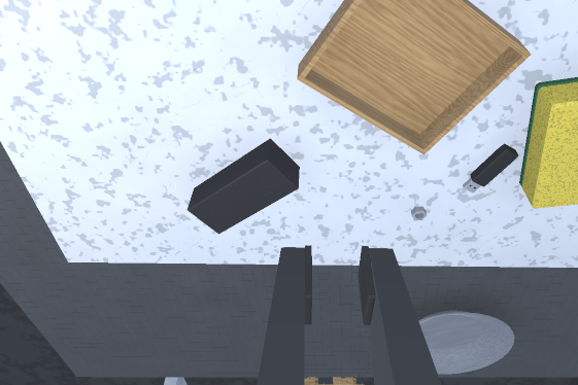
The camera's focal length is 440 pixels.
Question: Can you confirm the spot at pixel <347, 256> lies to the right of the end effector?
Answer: Yep

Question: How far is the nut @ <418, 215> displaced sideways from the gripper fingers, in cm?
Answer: 10.3 to the right

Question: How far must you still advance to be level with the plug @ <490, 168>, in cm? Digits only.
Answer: 21.5

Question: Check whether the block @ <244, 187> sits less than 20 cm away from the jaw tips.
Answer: Nope

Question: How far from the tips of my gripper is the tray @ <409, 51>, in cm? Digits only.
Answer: 23.5

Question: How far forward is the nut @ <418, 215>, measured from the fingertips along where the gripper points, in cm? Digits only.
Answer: 22.4

